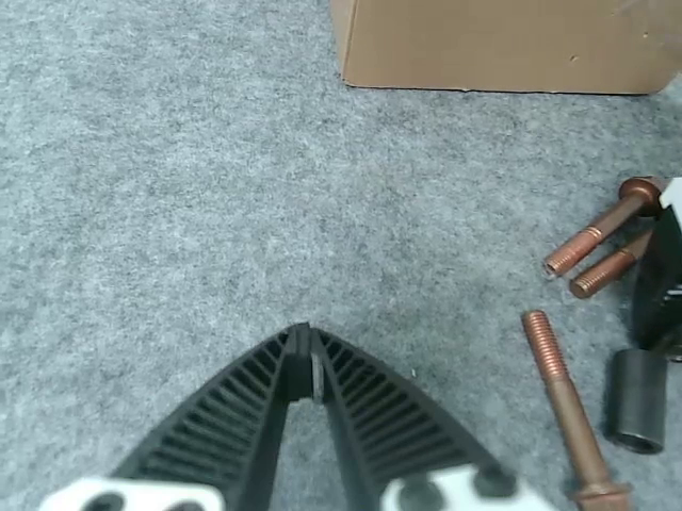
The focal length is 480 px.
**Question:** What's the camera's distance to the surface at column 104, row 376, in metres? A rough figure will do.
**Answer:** I'd estimate 0.17 metres.

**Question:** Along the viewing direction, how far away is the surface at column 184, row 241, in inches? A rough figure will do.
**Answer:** Roughly 8 inches.

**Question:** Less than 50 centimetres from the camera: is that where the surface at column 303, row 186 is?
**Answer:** Yes.

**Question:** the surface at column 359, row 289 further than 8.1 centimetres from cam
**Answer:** Yes.

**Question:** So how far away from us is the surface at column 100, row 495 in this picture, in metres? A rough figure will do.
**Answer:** Roughly 0.07 metres.

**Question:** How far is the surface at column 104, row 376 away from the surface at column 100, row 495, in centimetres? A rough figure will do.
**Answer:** It comes to 11 centimetres.

